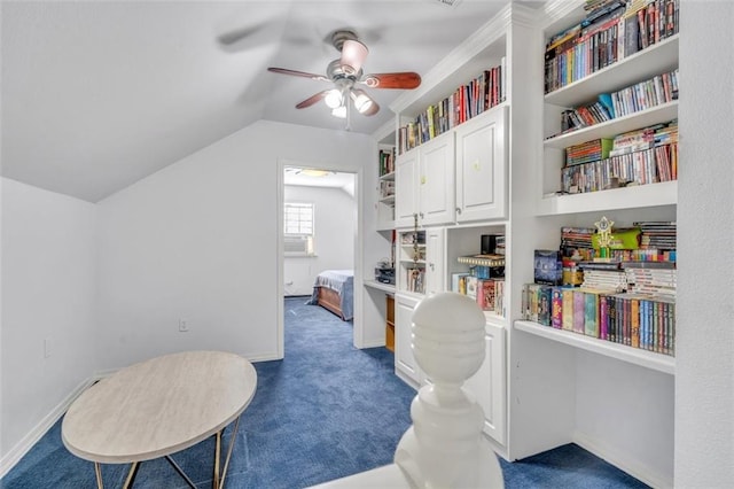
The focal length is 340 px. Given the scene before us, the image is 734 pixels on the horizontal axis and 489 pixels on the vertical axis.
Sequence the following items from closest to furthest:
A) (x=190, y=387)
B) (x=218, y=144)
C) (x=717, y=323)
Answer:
(x=717, y=323)
(x=190, y=387)
(x=218, y=144)

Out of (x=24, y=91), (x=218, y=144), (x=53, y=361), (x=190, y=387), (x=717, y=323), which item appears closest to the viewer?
(x=717, y=323)

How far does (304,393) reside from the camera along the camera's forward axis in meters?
2.56

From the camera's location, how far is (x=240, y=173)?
3223 mm

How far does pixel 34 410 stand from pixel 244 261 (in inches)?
66.7

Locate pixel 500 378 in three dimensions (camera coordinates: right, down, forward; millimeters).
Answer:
(714, 714, 1802)

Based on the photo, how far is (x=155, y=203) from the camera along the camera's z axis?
9.71 feet

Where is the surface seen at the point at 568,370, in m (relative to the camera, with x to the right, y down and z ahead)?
(1.15, 0.72, 1.92)

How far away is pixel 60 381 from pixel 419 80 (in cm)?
295

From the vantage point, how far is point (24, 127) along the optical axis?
1.38m

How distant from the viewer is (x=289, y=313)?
525cm

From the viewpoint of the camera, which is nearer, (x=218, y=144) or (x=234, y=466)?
(x=234, y=466)

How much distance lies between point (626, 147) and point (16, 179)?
3009 millimetres

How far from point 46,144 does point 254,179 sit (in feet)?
5.71

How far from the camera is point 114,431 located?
47.5 inches

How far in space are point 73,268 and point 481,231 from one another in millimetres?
2907

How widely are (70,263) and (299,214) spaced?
4.93 metres

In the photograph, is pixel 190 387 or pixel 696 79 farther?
pixel 190 387

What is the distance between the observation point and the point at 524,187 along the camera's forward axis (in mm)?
1827

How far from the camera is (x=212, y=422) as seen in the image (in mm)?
1269

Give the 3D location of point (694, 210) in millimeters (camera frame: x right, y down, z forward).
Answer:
(536, -55, 551)

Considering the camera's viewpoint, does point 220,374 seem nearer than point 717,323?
No

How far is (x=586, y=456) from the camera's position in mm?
1818
